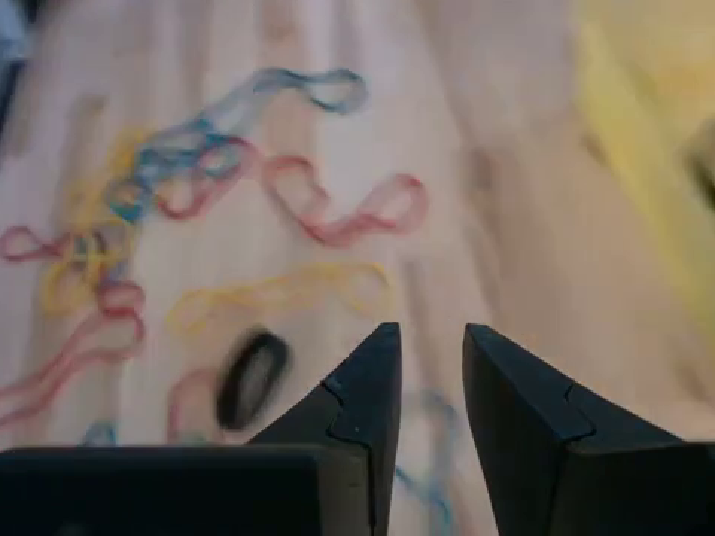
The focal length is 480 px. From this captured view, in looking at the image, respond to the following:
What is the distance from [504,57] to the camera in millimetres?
330

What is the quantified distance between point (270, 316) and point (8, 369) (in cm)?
17.8

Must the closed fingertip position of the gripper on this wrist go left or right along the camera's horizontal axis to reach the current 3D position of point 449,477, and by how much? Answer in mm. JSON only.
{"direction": "right", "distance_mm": 25}

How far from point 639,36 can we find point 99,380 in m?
0.391

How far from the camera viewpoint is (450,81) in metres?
0.334

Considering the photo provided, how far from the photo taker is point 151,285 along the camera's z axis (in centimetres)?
32.5

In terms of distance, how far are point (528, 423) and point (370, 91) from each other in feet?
1.040

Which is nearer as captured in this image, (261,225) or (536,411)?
(536,411)

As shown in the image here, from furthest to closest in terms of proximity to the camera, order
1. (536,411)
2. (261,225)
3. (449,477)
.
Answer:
(261,225)
(449,477)
(536,411)

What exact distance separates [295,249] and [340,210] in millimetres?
37

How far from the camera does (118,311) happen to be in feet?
1.057

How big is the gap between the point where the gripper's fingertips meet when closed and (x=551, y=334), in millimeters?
159

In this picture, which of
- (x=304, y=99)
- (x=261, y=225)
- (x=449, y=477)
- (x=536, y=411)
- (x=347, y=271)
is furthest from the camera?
(x=304, y=99)

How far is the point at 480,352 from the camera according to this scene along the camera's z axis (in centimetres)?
8.9

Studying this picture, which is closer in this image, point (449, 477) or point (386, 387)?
point (386, 387)

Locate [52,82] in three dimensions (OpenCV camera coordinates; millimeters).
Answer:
(-274, -167, 455)

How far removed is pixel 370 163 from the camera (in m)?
0.321

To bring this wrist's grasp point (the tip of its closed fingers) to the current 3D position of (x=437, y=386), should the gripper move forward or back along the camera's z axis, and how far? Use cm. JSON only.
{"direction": "forward", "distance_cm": 14.0}

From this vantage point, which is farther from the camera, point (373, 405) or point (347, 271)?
point (347, 271)

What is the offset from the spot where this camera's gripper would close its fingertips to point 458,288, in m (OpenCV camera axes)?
(0.038, -0.007, 0.160)

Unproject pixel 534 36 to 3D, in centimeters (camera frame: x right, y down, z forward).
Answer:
(12.4, -16.3, 33.1)

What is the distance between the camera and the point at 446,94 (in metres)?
0.329

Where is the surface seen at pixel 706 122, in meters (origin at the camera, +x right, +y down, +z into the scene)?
(0.205, -0.085, 0.268)

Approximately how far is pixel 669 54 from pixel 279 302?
0.952 ft

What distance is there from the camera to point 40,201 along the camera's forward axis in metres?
0.387

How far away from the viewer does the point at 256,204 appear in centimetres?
33.1

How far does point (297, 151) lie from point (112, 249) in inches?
5.66
